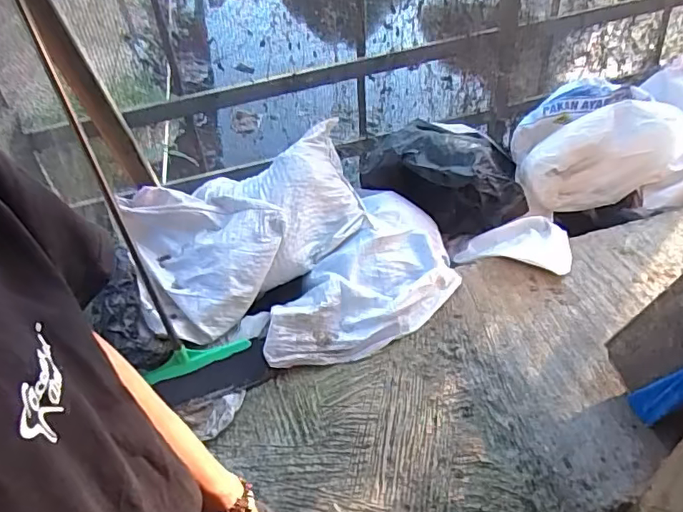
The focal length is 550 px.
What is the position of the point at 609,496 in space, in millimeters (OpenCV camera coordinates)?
(569, 512, 1176)

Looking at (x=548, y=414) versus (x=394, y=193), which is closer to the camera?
(x=548, y=414)

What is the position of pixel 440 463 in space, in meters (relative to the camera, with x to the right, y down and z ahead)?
(0.237, 0.498, 1.313)

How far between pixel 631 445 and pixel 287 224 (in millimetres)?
1011

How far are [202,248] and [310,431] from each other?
0.593m

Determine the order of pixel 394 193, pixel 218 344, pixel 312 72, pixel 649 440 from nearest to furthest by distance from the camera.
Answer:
pixel 649 440 < pixel 218 344 < pixel 394 193 < pixel 312 72

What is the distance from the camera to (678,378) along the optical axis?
1.081 metres

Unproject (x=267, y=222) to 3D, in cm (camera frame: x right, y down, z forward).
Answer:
(-21.7, -9.7, 157.9)

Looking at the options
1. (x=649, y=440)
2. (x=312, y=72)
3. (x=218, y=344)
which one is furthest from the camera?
(x=312, y=72)

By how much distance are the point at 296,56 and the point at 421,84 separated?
58.6 centimetres

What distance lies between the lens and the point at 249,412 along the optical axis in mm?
1406

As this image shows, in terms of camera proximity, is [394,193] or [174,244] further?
[394,193]

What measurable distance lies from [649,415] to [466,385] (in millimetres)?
405

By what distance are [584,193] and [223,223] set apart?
1.207 m

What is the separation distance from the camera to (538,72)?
2347mm

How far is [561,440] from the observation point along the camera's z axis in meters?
1.280

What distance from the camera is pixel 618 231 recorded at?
1733mm

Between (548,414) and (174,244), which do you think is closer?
(548,414)

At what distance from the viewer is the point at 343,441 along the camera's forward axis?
1357 mm

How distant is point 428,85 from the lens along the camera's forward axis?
7.992 ft

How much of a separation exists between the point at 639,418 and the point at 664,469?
24.3 cm

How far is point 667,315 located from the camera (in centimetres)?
111.3

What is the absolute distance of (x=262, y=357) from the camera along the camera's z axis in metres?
1.446
